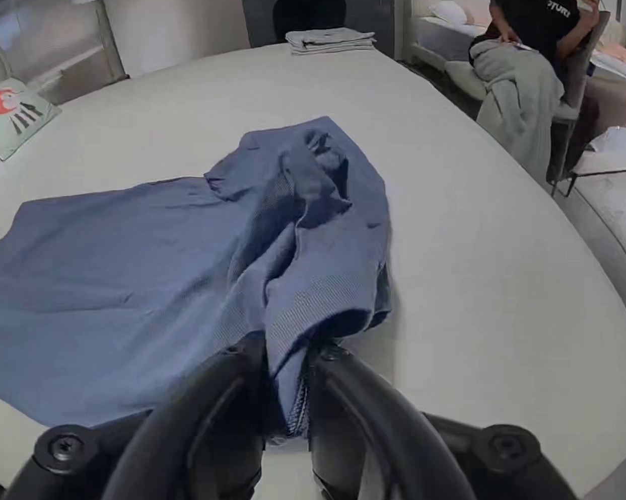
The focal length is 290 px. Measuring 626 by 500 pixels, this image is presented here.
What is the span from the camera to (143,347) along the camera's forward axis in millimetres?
203

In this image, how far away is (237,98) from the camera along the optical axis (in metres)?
0.567

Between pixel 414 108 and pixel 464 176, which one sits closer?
pixel 464 176

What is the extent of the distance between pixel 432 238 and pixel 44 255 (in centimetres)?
48.2

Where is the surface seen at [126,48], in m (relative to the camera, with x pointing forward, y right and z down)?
(1.885, -1.803, -1.909)

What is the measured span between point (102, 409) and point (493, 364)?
0.310 metres

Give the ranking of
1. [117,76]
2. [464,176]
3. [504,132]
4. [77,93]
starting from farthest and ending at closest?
[117,76] > [77,93] > [504,132] > [464,176]

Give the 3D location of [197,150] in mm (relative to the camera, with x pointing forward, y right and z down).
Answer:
(424, -189, -160)

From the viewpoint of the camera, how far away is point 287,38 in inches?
36.47

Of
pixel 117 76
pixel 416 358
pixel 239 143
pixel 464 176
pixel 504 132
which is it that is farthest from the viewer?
pixel 117 76

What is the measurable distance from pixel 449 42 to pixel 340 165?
2129 mm

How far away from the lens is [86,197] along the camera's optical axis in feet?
1.166

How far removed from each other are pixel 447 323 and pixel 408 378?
0.057 metres

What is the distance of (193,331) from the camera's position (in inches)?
8.46

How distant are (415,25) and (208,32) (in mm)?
1930

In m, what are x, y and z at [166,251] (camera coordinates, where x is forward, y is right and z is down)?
(0.275, -0.153, 0.005)

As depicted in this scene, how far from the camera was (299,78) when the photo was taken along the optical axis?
0.630 meters

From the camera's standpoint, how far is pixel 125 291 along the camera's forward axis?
24.2cm

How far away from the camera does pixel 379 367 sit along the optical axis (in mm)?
201

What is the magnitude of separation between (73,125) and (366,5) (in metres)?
2.639

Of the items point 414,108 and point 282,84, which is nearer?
point 414,108

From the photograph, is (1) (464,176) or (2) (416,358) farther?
(1) (464,176)

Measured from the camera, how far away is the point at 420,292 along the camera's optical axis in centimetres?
23.9
